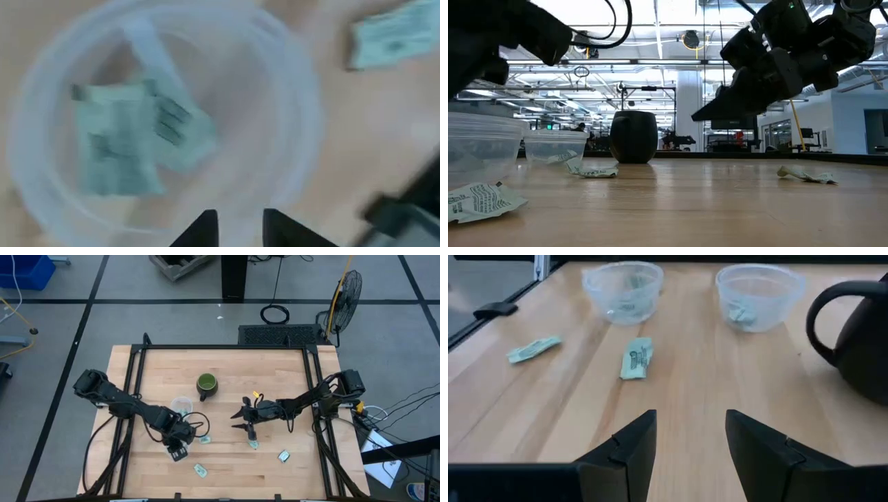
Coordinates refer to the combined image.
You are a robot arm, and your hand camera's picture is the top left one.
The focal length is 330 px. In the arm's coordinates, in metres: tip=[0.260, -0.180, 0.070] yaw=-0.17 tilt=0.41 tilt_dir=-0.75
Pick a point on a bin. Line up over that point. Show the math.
Bin: at (53, 72)
Where the gripper would land: (186, 138)
Gap right in the picture ≈ -0.051 m
Gap up in the picture ≈ 0.034 m
Picture right, in the arm's axes = (cos(yaw), sin(yaw)) = (cos(-0.17), sin(-0.17)) = (0.986, -0.169)
Picture up, in the arm's axes = (-sin(yaw), cos(yaw)) = (0.169, 0.986)
Move = gap right × picture right + gap up × picture up = -0.051 × (0.986, -0.169) + 0.034 × (0.169, 0.986) = (-0.045, 0.042) m
Goal = tip + move = (0.260, -0.180) + (-0.045, 0.042) = (0.215, -0.138) m
Distance to move = √((-0.045)² + 0.042²) = 0.062 m
Already lined up (within 0.02 m)? 0.062 ≥ 0.02, so no
